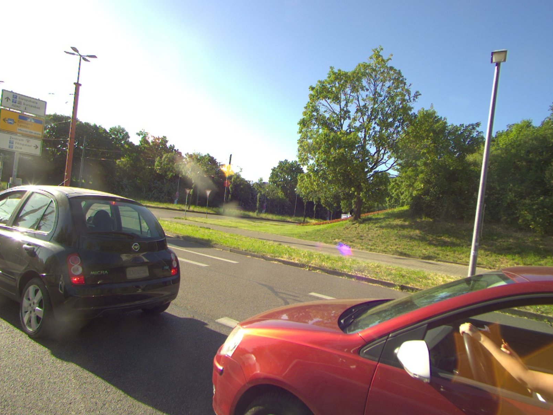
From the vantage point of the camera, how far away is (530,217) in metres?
16.7

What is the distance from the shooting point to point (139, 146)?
74.2 meters

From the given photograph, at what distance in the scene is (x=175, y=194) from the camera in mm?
75732

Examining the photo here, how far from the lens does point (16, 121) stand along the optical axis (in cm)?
1980

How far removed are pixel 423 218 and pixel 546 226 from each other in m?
6.12

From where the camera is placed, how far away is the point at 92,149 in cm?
6257

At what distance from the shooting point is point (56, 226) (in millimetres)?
3519

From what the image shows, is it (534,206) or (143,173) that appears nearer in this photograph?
(534,206)

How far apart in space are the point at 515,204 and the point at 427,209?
4550 millimetres

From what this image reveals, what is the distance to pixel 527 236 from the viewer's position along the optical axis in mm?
16974

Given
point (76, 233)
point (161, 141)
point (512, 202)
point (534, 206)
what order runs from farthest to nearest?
point (161, 141) > point (512, 202) > point (534, 206) > point (76, 233)

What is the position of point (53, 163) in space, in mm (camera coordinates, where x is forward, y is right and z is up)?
(62208, -40983, 7747)

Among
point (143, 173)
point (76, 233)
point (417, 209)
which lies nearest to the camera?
point (76, 233)

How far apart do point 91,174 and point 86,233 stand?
69721 millimetres

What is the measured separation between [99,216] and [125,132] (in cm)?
7687

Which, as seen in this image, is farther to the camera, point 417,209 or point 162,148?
point 162,148

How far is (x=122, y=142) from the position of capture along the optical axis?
72405 mm

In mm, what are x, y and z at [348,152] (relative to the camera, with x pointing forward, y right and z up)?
(20413, 4297, 3138)

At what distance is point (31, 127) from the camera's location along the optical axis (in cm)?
2039

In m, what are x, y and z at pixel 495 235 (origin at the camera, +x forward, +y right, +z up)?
(17.54, 11.17, -1.37)

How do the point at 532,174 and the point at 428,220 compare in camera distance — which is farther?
the point at 428,220

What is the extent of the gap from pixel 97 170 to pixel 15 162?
12827 mm

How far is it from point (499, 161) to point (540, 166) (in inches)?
102
